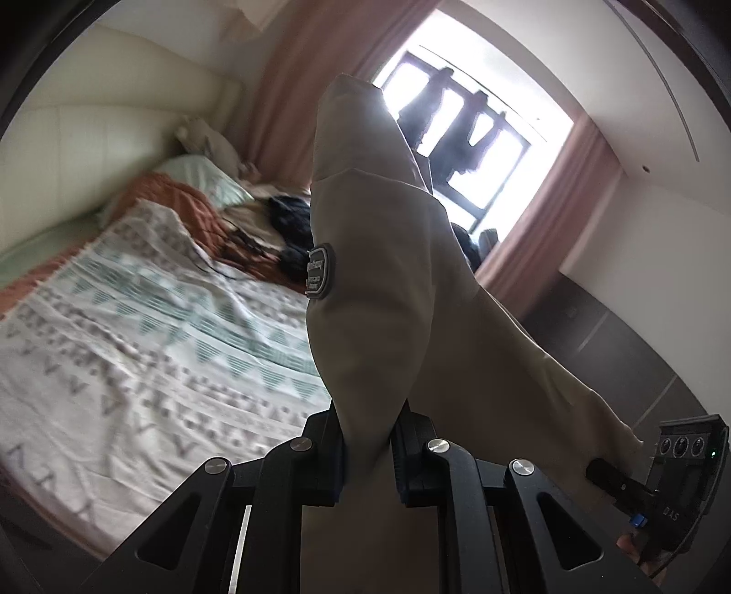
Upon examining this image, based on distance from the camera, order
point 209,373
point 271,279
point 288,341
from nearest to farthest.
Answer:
point 209,373
point 288,341
point 271,279

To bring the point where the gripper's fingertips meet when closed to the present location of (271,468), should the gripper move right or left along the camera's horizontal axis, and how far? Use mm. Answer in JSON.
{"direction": "left", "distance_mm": 26}

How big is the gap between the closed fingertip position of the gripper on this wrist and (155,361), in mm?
500

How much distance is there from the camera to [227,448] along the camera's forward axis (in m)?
0.378

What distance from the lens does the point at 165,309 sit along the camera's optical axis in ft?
1.762

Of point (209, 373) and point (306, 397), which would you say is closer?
point (209, 373)

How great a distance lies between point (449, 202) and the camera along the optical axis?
97.76 inches

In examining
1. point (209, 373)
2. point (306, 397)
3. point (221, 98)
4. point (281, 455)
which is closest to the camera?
point (281, 455)

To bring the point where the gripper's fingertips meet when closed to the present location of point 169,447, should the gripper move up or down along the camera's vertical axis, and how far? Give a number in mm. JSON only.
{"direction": "down", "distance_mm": 164}

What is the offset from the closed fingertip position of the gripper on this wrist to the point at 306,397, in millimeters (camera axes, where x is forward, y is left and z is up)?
(465, 133, -142)

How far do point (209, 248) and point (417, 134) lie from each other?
166.6cm

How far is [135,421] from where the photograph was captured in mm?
303

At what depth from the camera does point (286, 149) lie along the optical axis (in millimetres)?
1350

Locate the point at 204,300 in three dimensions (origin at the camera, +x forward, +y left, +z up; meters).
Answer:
(0.638, 0.418, 0.045)

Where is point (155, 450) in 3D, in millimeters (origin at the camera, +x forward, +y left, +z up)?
(294, 316, -198)

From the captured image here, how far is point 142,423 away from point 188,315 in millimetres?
316

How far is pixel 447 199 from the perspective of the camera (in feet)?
8.090

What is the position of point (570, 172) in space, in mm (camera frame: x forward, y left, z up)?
(1366, -1417, 1013)

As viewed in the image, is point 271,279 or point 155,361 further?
point 271,279

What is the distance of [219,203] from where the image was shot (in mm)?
866

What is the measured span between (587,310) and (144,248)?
2410mm

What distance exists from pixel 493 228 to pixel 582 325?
3.208ft

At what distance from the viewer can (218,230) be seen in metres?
0.845

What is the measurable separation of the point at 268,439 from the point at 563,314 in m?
2.098

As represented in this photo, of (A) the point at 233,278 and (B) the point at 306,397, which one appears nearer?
(B) the point at 306,397

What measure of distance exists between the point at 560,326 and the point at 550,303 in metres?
0.245

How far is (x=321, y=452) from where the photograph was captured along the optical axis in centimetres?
7.8
